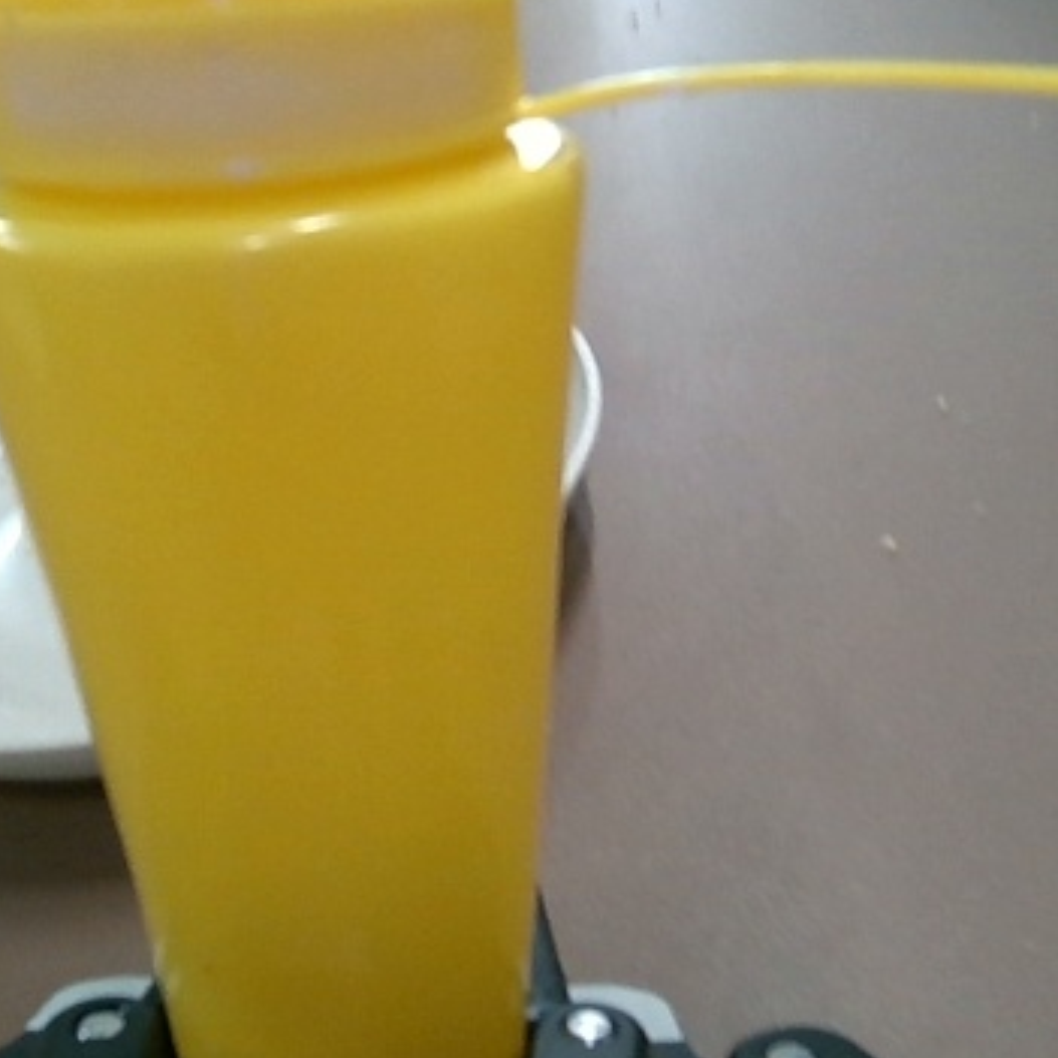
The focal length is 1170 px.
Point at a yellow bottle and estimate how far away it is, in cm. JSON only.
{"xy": [260, 224], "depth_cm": 6.3}
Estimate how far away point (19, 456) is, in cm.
7.5
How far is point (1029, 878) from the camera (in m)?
0.18
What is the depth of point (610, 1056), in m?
0.11
